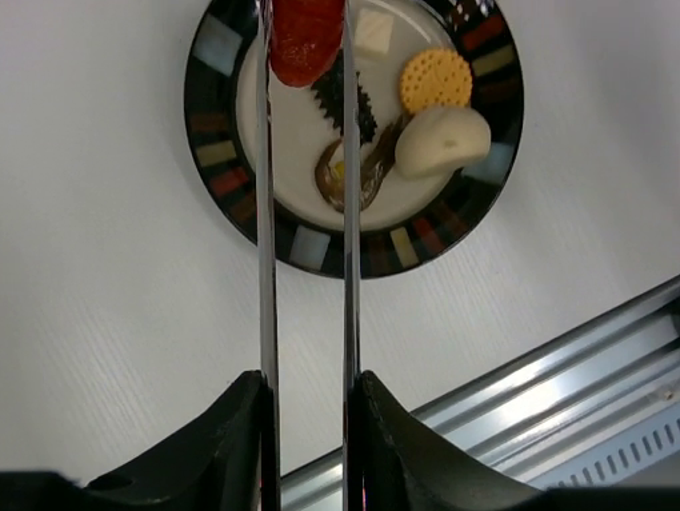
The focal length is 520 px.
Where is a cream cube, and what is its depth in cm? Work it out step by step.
Pixel: (374, 30)
Endpoints: (356, 31), (389, 37)
Span in pixels = √((389 − 356)² + (37 − 31)²) = 34 px
Actual span ≈ 2.2 cm
Depth = focal length × actual span ÷ span in pixels = 520 × 2.2 ÷ 34 = 33.6 cm
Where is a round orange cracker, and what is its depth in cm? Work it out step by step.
Pixel: (436, 76)
Endpoints: (399, 85), (470, 73)
Span in pixels = √((470 − 399)² + (85 − 73)²) = 72 px
Actual span ≈ 4.7 cm
Depth = focal length × actual span ÷ span in pixels = 520 × 4.7 ÷ 72 = 33.9 cm
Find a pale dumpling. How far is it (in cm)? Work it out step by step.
Pixel: (446, 139)
Endpoints: (395, 150), (488, 127)
Span in pixels = √((488 − 395)² + (150 − 127)²) = 96 px
Actual span ≈ 5.7 cm
Depth = focal length × actual span ÷ span in pixels = 520 × 5.7 ÷ 96 = 30.9 cm
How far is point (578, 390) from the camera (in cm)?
41.0
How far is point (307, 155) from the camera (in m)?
0.353
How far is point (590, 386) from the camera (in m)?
0.411
